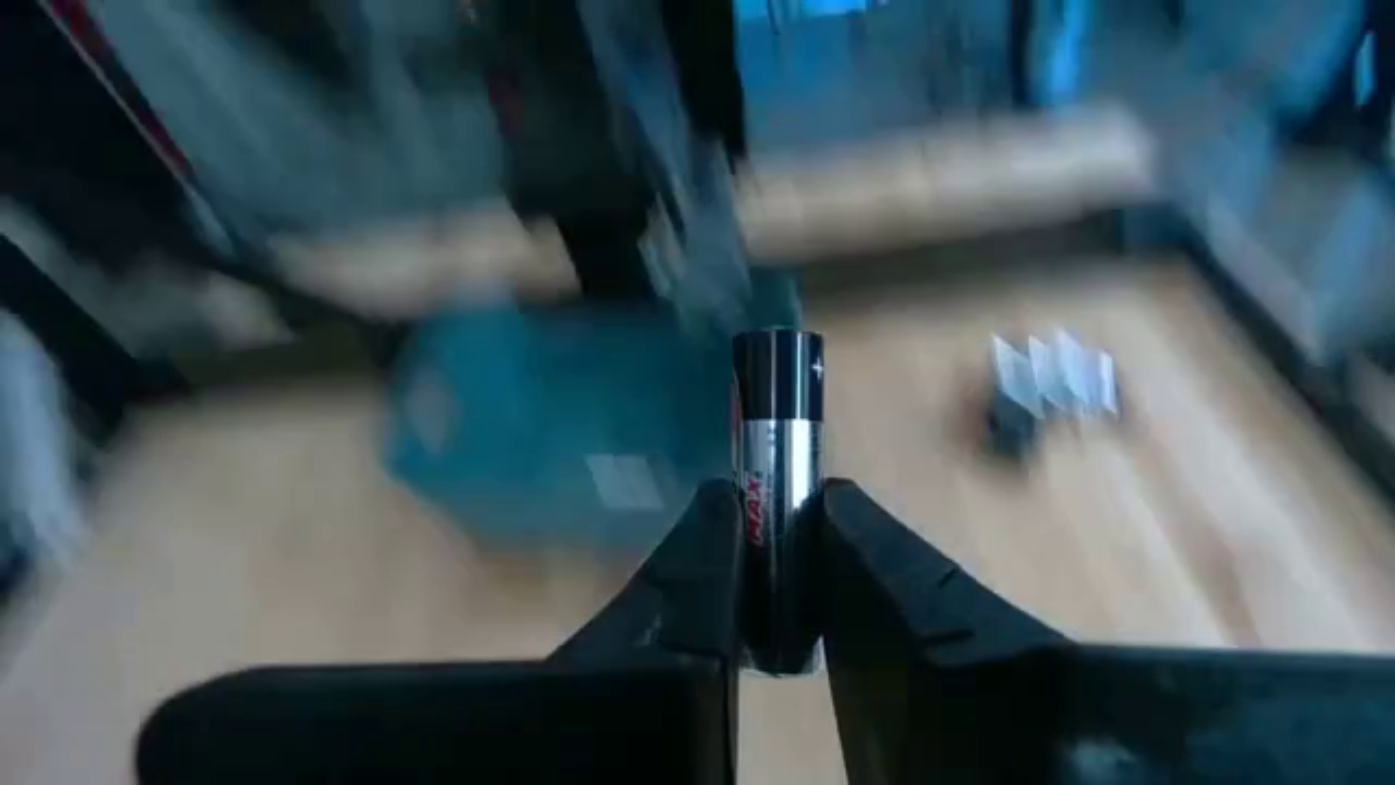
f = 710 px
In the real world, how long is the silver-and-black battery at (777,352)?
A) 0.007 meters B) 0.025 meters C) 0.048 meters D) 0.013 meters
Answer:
C
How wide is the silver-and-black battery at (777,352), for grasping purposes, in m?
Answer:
0.010 meters
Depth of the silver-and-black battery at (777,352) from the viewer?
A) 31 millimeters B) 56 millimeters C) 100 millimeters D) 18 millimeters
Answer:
C
